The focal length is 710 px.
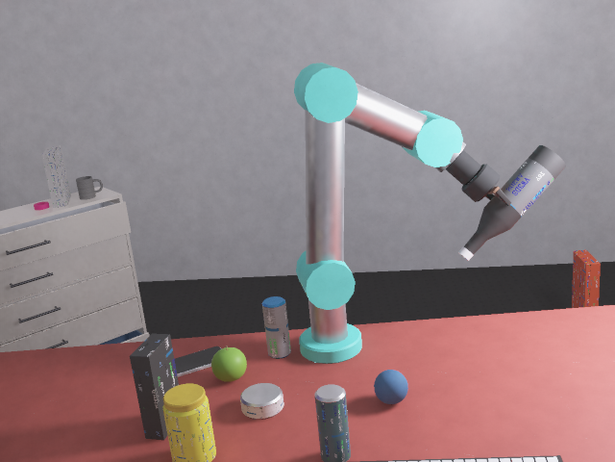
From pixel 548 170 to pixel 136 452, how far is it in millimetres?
1037

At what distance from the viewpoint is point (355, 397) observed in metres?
1.42

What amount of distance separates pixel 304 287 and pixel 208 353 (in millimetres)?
301

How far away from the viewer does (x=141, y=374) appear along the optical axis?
1.30 metres

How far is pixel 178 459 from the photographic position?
1.24 meters

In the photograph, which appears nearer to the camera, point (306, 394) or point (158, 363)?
point (158, 363)

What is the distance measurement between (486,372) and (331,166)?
1.752 feet

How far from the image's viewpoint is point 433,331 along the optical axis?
5.439ft

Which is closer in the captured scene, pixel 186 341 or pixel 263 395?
pixel 263 395

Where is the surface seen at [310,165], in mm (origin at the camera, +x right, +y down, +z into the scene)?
(7, -136, 1460)

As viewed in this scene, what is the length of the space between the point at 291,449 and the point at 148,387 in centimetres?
28.7

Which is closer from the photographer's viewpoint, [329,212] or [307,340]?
[329,212]

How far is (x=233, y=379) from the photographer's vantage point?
1506 millimetres

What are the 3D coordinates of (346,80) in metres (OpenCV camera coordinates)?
(0.076, -0.295, 1.385)

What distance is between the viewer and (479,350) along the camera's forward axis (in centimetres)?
155.4

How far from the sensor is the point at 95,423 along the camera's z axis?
1.42m

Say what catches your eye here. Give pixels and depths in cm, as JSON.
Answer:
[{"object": "bottle", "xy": [518, 195], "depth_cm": 156.2}, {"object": "can", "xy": [332, 423], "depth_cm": 119.4}, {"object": "ball", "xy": [390, 387], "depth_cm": 135.4}, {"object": "jar", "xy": [188, 423], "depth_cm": 121.5}]

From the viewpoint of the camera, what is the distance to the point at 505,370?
146.9 cm
